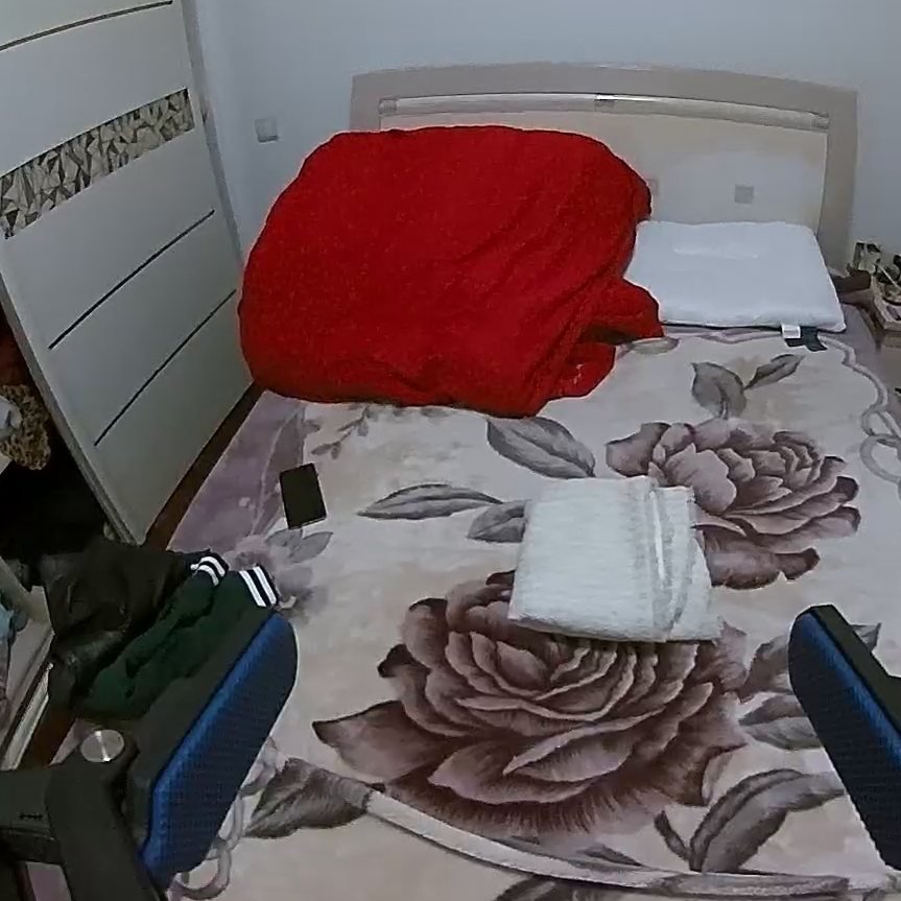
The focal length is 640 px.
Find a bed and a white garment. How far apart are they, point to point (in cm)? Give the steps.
Bed: pixel (755, 784), depth ≈ 68.4 cm
White garment: pixel (614, 570), depth ≈ 87.0 cm
Offset across the image ≈ 30.0 cm
Depth offset = 87.0 - 68.4 = 18.6 cm
Total distance = √(offset across the image² + depth offset²) = √(30.0² + 18.6²) = 35.3 cm
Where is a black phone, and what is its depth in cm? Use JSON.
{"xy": [303, 497], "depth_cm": 110.9}
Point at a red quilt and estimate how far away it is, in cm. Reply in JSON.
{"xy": [447, 267], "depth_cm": 128.8}
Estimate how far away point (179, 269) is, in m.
1.694
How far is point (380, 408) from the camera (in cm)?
129.9
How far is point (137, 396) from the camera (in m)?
1.563
